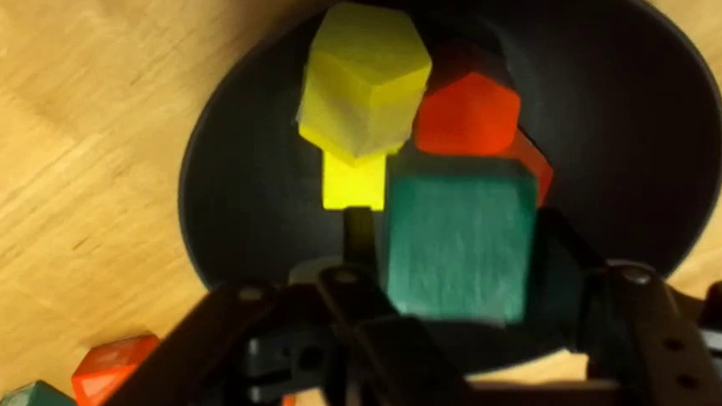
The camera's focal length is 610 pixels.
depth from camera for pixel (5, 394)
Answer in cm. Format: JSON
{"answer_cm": 36.1}

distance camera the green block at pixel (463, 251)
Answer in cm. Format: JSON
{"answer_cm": 16.4}

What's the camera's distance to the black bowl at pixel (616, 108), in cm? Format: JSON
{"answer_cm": 21.9}

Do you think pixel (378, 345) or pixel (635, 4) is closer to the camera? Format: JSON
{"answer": "pixel (378, 345)"}

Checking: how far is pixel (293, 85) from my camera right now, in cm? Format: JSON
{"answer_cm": 22.7}

